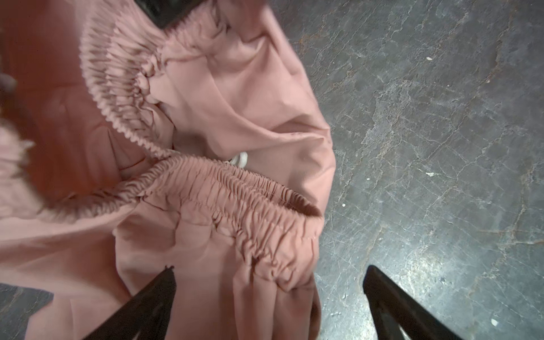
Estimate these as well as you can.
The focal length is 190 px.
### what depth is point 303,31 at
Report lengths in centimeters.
Roughly 27.7 centimeters from the viewpoint.

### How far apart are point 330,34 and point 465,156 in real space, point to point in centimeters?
About 21.5 centimeters, straight-line.

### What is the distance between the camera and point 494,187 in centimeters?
Roughly 19.2 centimeters.

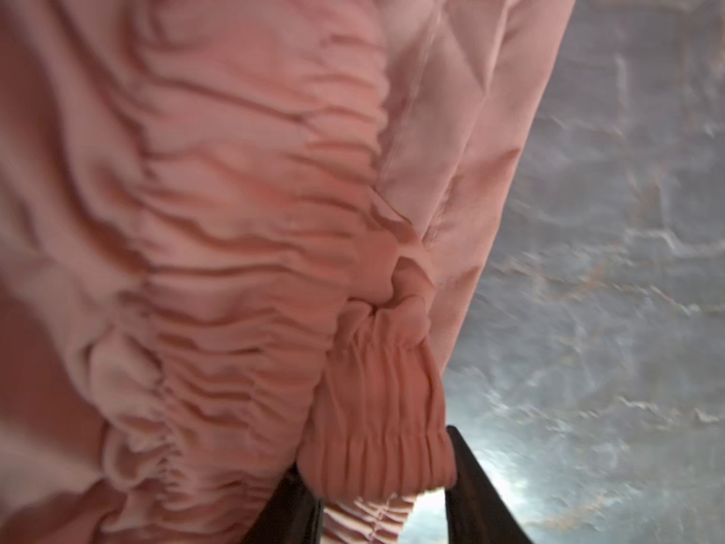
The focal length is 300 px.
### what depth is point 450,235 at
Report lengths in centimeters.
Roughly 9.6 centimeters from the viewpoint.

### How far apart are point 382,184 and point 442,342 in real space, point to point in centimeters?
About 5.2 centimeters, straight-line.

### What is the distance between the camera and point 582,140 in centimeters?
Roughly 9.5 centimeters.

